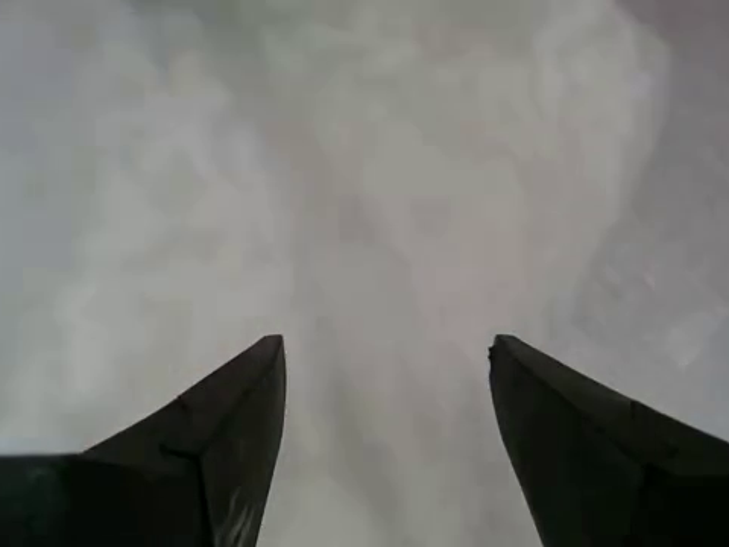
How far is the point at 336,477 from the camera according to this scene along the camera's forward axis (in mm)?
197

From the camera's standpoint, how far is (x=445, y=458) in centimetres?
19.7

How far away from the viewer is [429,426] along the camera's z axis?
20.0 centimetres

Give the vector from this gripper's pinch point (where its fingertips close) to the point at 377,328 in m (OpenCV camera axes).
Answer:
(0.000, 0.005, 0.100)

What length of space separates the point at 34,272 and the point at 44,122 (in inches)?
2.96

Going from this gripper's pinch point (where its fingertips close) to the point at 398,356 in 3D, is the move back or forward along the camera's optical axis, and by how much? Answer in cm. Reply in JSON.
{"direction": "forward", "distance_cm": 9.7}

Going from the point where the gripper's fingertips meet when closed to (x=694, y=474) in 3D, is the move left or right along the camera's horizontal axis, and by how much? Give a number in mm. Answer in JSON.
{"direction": "right", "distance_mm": 30}

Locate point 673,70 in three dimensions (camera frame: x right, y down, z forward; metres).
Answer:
(0.140, -0.092, 0.229)

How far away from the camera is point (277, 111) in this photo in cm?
22.9

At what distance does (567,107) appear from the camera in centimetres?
22.7

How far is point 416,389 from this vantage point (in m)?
0.203

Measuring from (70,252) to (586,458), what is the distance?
0.747 ft

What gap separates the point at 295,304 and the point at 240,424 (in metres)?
0.142

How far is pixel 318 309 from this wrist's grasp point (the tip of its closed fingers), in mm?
106

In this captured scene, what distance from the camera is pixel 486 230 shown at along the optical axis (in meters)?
0.214

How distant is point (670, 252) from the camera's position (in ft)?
0.699

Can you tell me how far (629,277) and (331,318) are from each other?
12.7 centimetres

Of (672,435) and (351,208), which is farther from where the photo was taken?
(351,208)

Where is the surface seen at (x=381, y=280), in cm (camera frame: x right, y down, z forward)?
(0.7, 0.3, 21.3)

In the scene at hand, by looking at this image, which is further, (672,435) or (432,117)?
(432,117)

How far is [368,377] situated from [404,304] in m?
0.034

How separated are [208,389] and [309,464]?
0.136 m

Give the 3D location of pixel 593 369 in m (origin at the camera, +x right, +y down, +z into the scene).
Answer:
(0.093, 0.039, 0.204)

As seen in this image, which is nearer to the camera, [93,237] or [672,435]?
[672,435]

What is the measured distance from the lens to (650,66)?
0.230m
